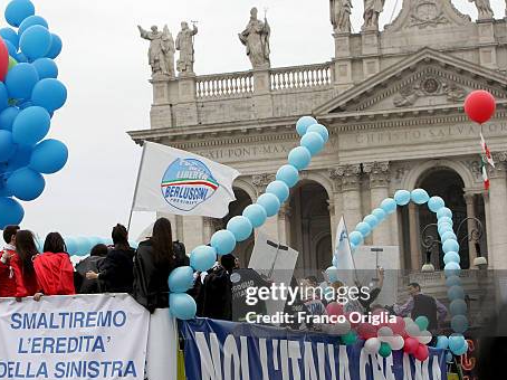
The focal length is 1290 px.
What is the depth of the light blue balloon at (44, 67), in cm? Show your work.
Edges: (32, 64), (57, 64)
True size ≈ 25.8 cm
Size in pixels = 57 - 32 = 25 px
Depth = focal length · true size / size in pixels = 1290 · 25.8 / 25 = 1331.3 cm
